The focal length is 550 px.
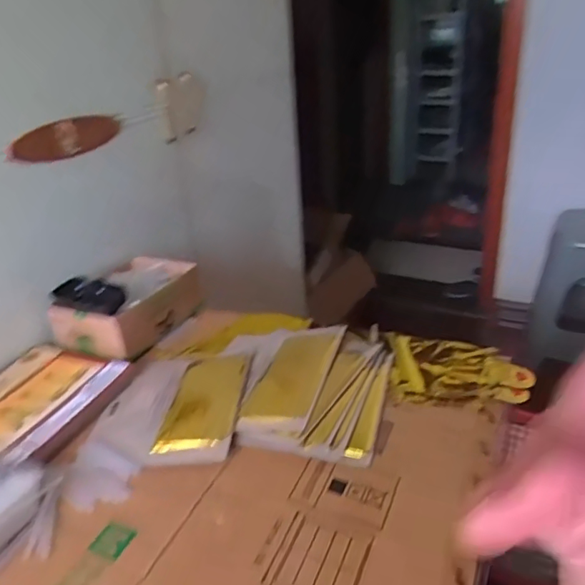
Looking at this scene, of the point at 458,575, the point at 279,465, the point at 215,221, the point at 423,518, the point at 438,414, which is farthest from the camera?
the point at 215,221

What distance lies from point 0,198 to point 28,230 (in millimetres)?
99

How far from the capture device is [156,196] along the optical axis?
1.259 metres

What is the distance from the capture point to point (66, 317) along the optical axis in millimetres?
742

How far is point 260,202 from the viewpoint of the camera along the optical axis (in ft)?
5.094

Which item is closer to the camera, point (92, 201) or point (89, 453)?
point (89, 453)

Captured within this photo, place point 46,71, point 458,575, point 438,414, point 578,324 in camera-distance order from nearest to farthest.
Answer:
1. point 458,575
2. point 438,414
3. point 46,71
4. point 578,324

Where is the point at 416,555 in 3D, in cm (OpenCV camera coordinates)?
(10.5, 22.3, 47.2)

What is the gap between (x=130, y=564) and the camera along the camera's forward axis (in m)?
0.465

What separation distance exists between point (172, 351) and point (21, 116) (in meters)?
0.764

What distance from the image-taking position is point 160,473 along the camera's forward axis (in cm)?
54.7

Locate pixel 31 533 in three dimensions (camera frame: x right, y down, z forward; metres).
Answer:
(-0.230, 0.212, 0.489)

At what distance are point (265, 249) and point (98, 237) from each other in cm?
53.1

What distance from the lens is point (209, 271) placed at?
169.9 centimetres

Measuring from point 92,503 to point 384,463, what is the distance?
0.285 m

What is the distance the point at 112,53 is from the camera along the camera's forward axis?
1033 millimetres

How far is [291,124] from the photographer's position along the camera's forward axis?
131.4 centimetres

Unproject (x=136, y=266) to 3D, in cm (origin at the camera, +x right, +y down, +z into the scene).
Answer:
(-24.9, -4.2, 88.4)

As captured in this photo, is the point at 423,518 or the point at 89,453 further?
the point at 89,453

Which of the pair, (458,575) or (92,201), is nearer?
(458,575)

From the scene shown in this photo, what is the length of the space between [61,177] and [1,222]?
0.196 meters

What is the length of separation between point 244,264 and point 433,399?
1135 mm

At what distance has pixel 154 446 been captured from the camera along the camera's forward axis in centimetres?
59.0
